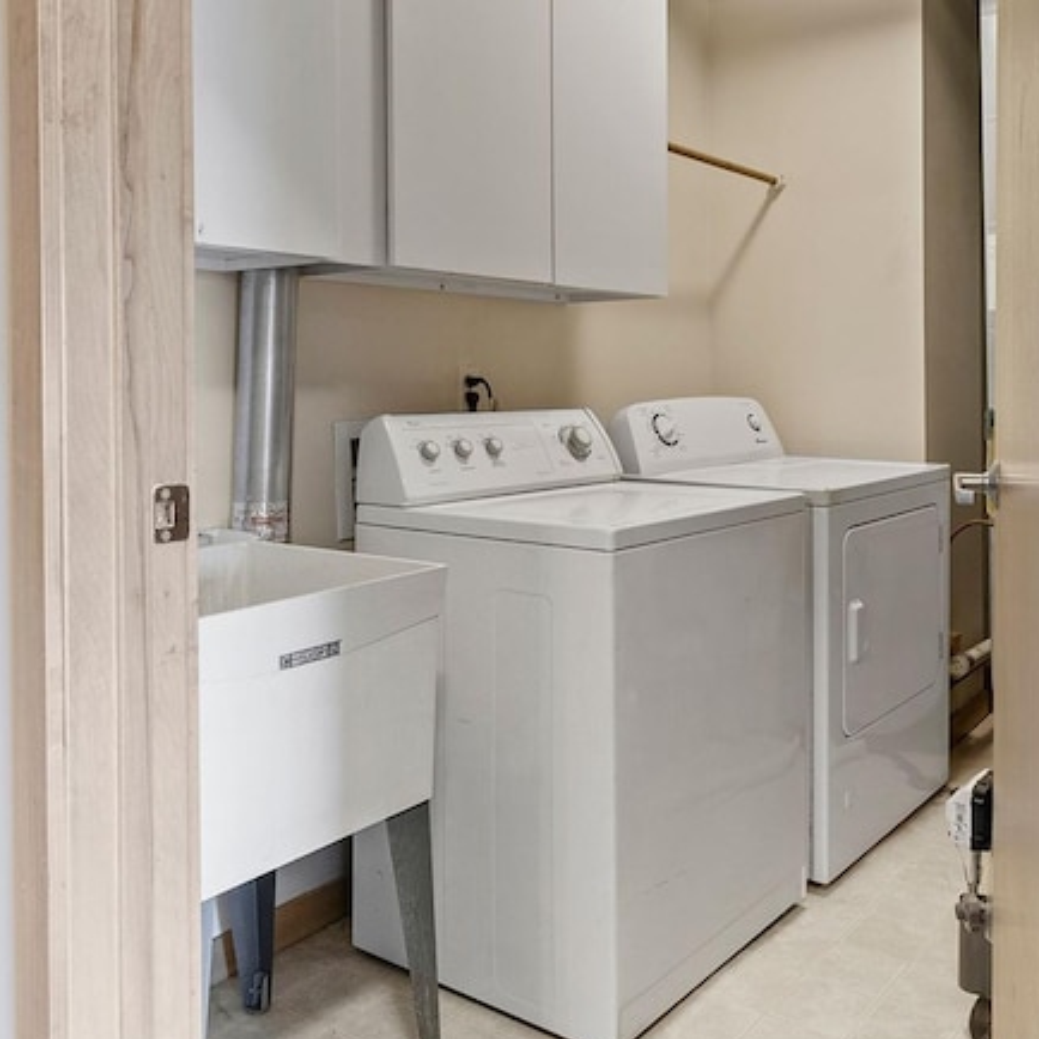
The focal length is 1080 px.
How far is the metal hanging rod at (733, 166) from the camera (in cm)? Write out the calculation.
Opposite edges: (667, 145), (784, 186)
Actual size ≈ 38.0 cm
Size in pixels = √((784 − 667)² + (186 − 145)²) = 124 px
Depth = focal length × actual size / size in pixels = 1080 × 38.0 / 124 = 331.0 cm
